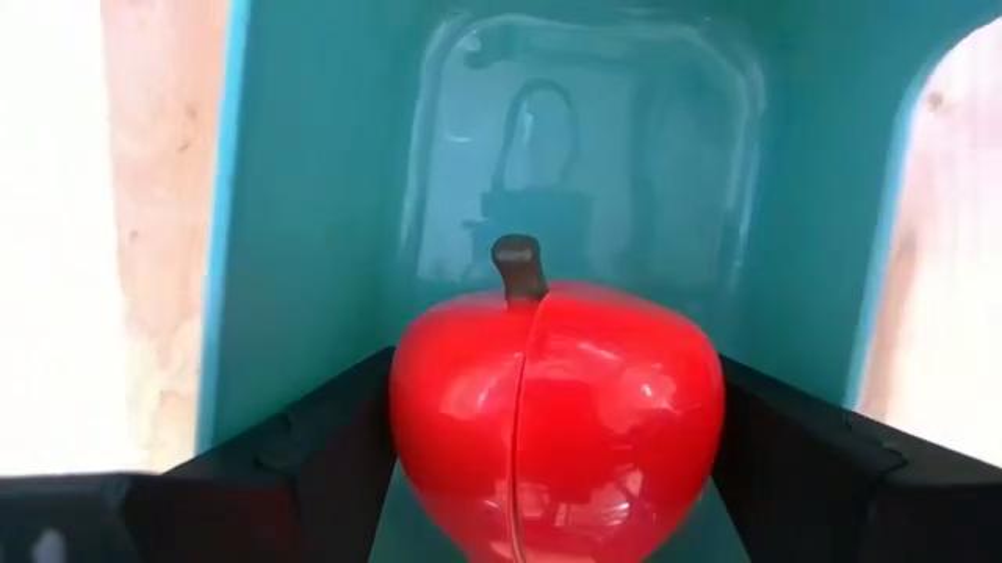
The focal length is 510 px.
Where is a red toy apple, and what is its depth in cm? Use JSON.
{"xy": [558, 382], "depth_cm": 7.0}
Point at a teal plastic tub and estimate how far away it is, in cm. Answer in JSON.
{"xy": [669, 133], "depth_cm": 11.7}
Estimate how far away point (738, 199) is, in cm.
11.7
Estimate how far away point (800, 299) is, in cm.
10.6
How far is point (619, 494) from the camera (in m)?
0.070
